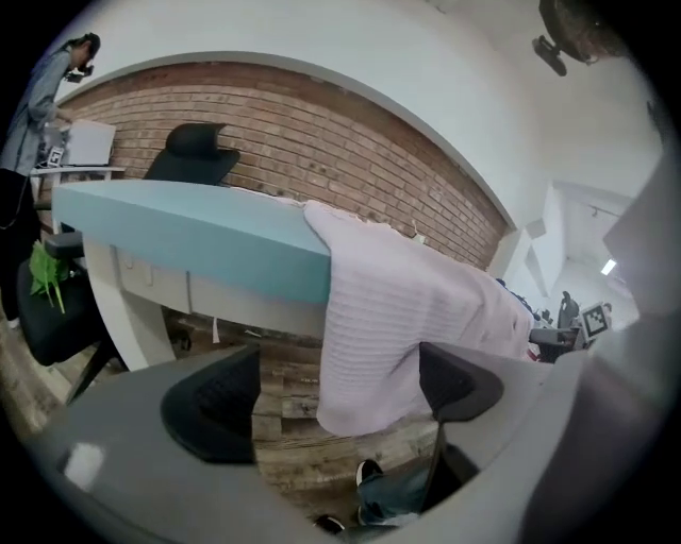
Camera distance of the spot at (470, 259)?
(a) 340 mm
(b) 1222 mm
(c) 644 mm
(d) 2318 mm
b
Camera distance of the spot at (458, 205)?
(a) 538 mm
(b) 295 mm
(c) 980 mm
c
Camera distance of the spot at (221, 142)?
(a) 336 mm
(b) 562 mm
b
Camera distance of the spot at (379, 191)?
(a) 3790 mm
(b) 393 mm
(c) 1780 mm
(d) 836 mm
d
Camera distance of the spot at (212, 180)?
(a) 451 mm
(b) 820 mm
a
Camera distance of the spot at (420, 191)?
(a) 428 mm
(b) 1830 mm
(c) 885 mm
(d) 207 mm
c
